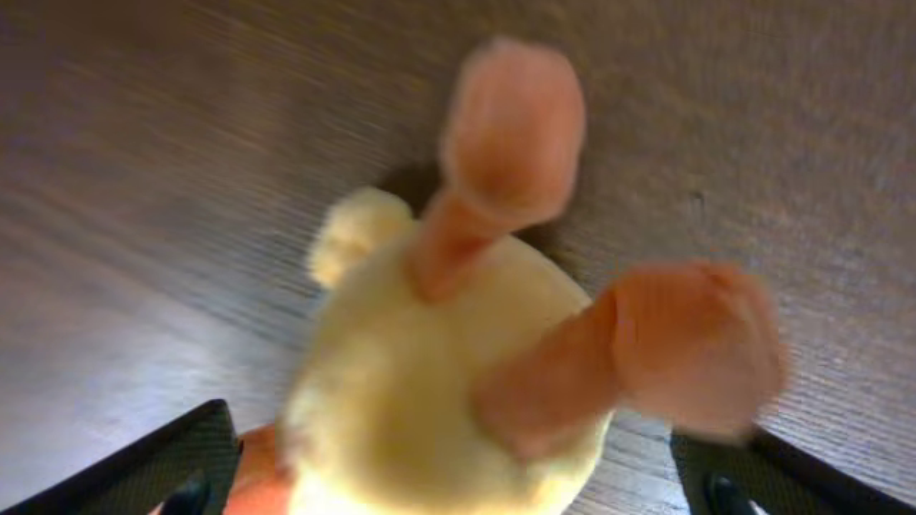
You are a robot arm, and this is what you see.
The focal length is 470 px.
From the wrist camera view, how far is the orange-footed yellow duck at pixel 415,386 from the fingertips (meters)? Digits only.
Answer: 0.014
